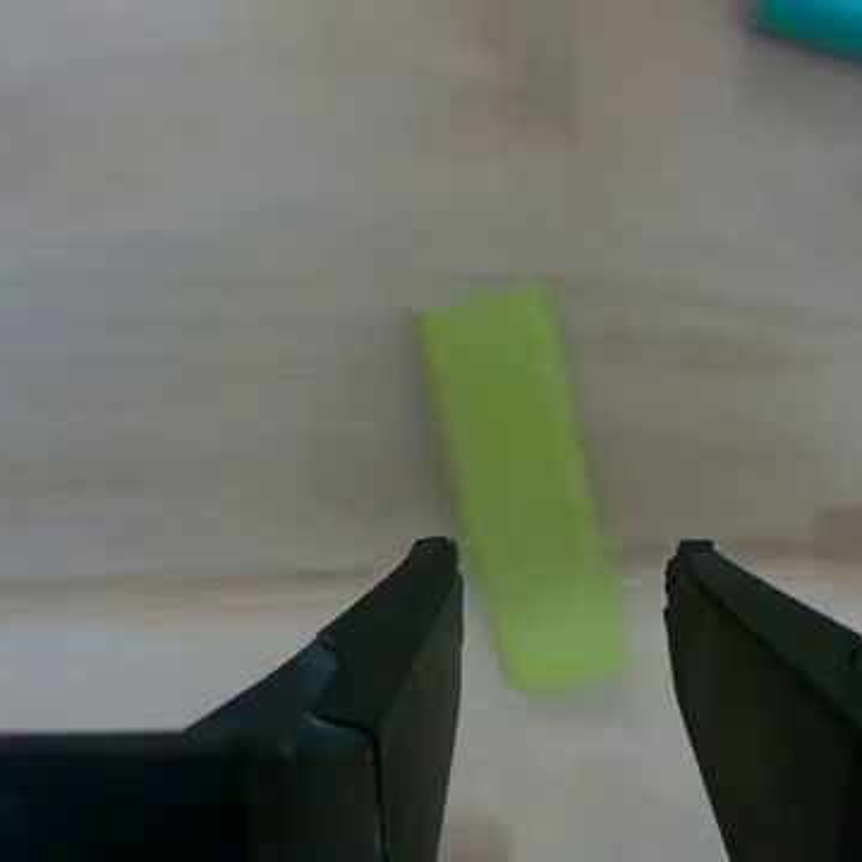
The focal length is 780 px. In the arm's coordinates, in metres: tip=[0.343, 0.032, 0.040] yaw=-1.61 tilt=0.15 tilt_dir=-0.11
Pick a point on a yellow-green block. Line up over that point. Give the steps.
Yellow-green block: pixel (539, 566)
Spot straight below the gripper: (548, 502)
Error right in the picture ≈ -0.001 m
Error up in the picture ≈ -0.013 m
Picture right, in the arm's axes = (cos(yaw), sin(yaw)) = (cos(-1.61), sin(-1.61)) = (-0.039, -0.999)
Picture up, in the arm's axes = (-sin(yaw), cos(yaw)) = (0.999, -0.039)
Move = error right · picture right + error up · picture up = -0.001 · (-0.039, -0.999) + (-0.013) · (0.999, -0.039) = (-0.013, 0.002) m
Target = tip + move = (0.343, 0.032) + (-0.013, 0.002) = (0.330, 0.034) m
Length of the move = √((-0.013)² + 0.002²) = 0.013 m
Lined up already (within 0.02 m)? 0.013 < 0.02, so yes
